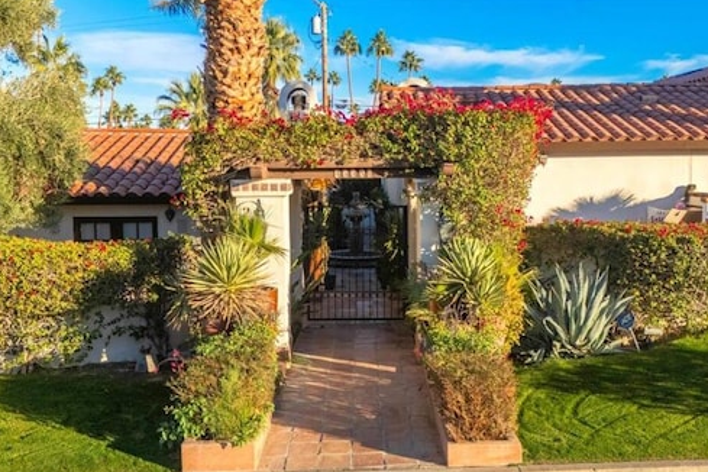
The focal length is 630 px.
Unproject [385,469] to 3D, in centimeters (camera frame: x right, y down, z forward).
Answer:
(30, 217, 596)

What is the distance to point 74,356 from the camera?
9967 mm

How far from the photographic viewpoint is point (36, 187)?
34.9ft

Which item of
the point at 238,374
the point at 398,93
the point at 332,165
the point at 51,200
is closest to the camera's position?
the point at 238,374

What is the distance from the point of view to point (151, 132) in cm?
1768

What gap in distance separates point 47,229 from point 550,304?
388 inches

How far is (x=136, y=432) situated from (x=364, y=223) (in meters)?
17.8

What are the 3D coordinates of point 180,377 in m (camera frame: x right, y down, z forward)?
(-1.76, 1.43, 6.51)

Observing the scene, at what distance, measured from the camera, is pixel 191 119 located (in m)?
10.2

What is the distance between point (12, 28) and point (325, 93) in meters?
17.6

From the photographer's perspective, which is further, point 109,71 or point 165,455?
point 109,71

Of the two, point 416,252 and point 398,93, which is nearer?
point 416,252

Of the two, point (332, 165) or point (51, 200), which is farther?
point (51, 200)

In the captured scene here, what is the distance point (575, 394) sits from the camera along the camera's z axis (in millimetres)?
7490

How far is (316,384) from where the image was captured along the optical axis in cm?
858

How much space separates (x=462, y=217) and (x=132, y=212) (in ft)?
24.6

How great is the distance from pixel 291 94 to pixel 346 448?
39.2 feet

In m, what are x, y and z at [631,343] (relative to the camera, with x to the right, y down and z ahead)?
(4.10, 1.59, 9.32)

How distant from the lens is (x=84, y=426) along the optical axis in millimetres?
7281

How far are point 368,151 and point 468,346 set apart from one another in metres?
3.54

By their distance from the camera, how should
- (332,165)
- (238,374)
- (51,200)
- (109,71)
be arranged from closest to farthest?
(238,374), (332,165), (51,200), (109,71)

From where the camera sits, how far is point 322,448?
6558mm

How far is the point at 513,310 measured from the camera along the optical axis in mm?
8534
